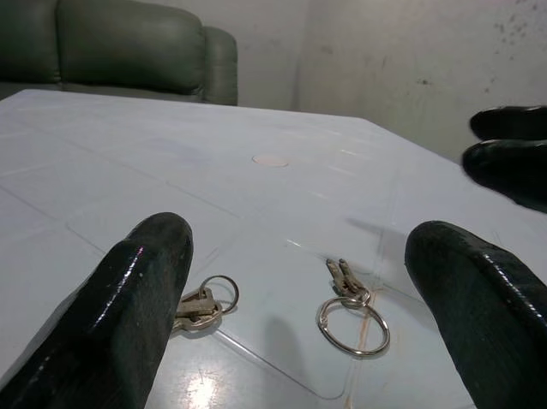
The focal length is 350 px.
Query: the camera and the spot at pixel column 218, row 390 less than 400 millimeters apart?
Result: Yes
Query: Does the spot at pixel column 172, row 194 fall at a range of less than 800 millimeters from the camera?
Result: Yes
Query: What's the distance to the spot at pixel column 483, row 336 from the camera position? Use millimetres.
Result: 69
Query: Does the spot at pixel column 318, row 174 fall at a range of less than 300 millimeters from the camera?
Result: No
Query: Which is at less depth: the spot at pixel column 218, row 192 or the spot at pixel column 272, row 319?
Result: spot at pixel column 272, row 319
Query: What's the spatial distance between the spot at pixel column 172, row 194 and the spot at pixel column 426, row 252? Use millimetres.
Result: 279
